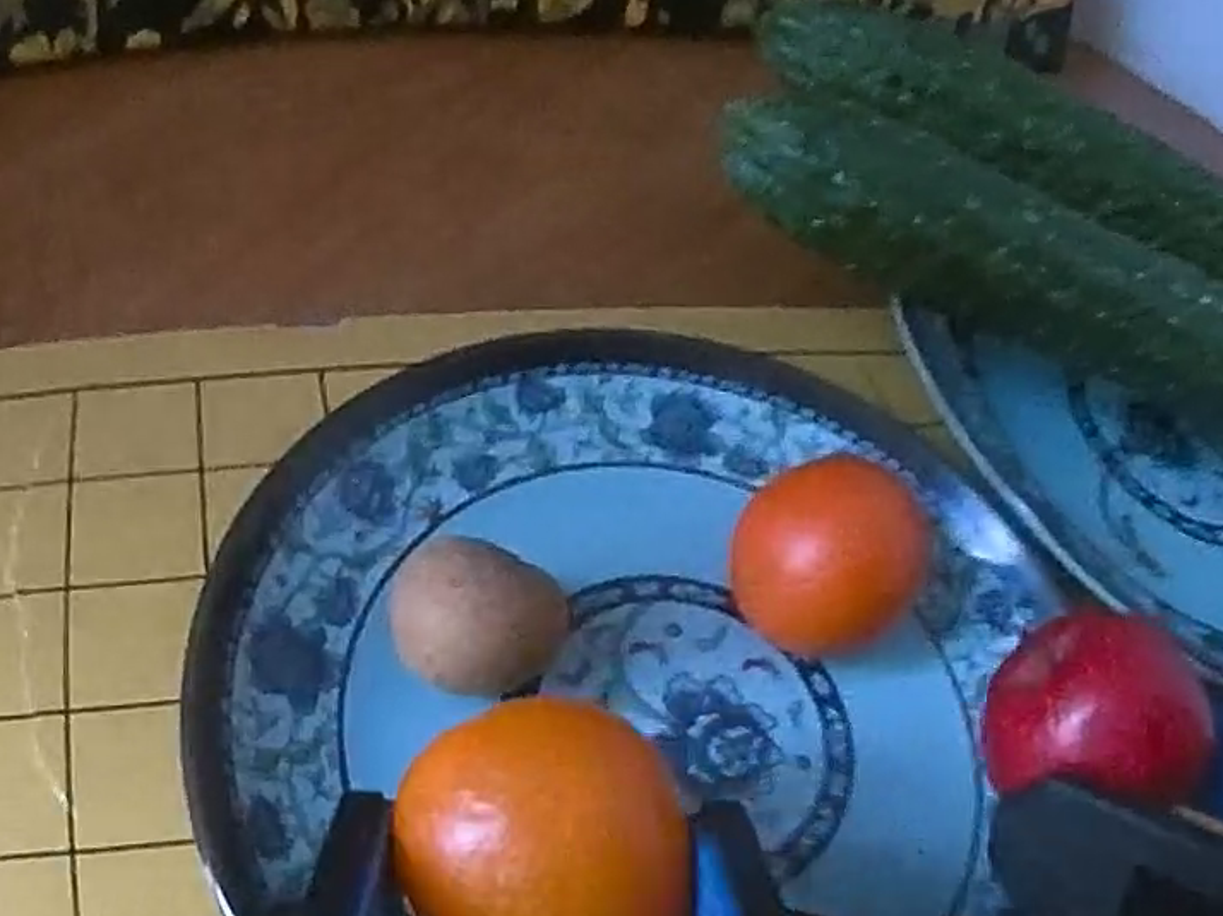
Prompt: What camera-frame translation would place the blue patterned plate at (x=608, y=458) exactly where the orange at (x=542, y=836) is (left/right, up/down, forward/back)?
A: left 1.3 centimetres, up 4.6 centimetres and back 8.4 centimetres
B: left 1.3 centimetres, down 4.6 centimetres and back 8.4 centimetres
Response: B

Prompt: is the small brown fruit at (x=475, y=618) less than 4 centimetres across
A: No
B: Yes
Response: B

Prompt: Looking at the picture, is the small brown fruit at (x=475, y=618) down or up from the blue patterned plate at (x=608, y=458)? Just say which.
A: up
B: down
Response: B

